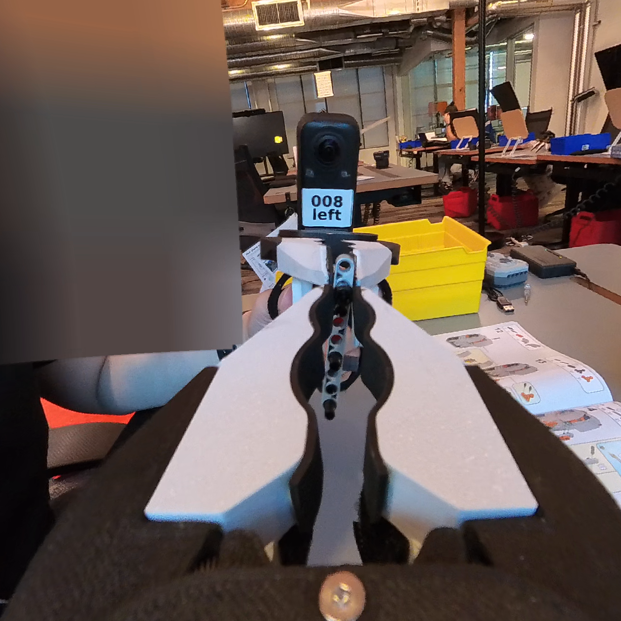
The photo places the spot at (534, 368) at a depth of 0.373 m.
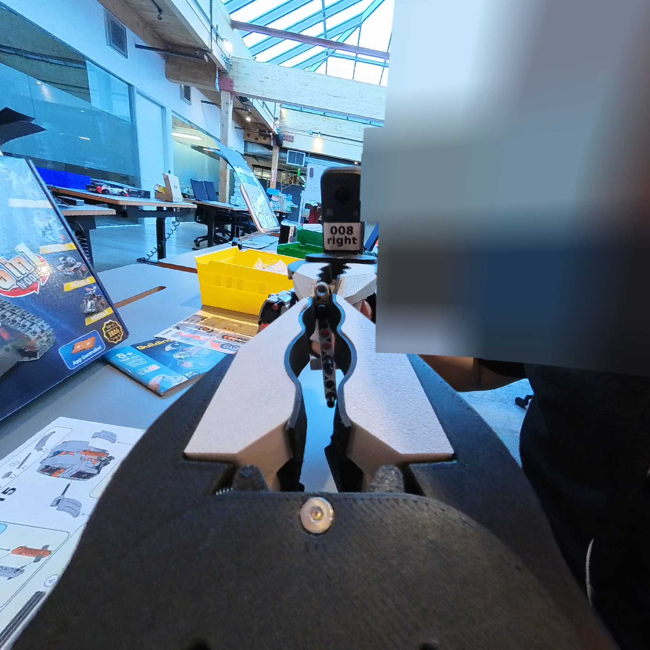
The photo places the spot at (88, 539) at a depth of 0.051 m.
